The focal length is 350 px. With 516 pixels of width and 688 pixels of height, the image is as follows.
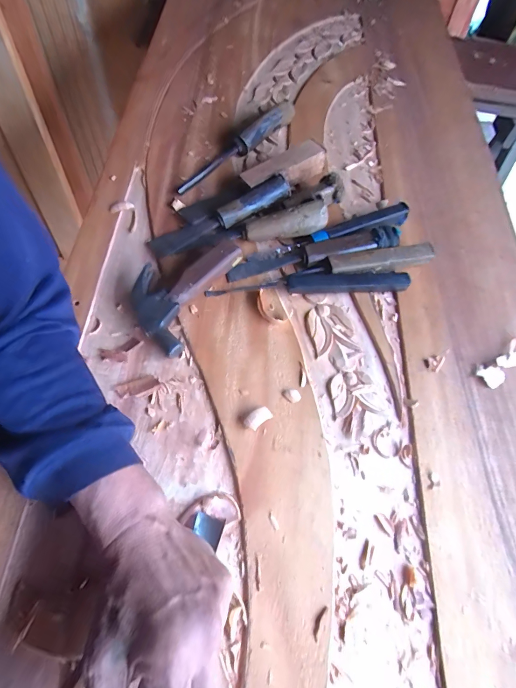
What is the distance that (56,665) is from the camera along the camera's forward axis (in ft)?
0.89

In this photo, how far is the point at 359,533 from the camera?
0.33m

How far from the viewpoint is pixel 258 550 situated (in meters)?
0.31

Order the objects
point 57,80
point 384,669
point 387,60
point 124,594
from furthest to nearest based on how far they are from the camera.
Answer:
point 57,80 → point 387,60 → point 384,669 → point 124,594

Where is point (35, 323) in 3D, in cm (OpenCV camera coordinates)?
(-18.6, -1.7, 29.5)

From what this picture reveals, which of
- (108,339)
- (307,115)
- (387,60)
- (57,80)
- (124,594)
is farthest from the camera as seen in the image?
(57,80)

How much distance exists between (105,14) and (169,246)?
2.891 feet

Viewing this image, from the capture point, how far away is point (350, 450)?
1.174 ft

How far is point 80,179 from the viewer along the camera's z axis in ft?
3.63

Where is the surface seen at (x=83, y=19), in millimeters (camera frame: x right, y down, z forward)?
(-443, -821, 894)

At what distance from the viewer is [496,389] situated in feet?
1.28

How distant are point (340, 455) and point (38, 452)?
0.882ft

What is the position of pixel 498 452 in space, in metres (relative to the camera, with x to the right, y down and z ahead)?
(0.245, 0.111, 0.359)

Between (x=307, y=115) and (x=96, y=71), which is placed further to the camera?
(x=96, y=71)

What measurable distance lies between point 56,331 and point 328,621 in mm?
336

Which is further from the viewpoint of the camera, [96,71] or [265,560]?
[96,71]

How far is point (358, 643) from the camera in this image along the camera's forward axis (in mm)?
290

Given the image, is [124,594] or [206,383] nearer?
[124,594]

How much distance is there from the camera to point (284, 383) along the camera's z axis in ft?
1.25

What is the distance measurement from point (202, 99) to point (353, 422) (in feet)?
1.83

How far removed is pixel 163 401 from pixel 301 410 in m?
0.14

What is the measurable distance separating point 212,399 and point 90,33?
1.10m

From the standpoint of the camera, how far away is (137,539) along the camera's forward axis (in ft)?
0.85
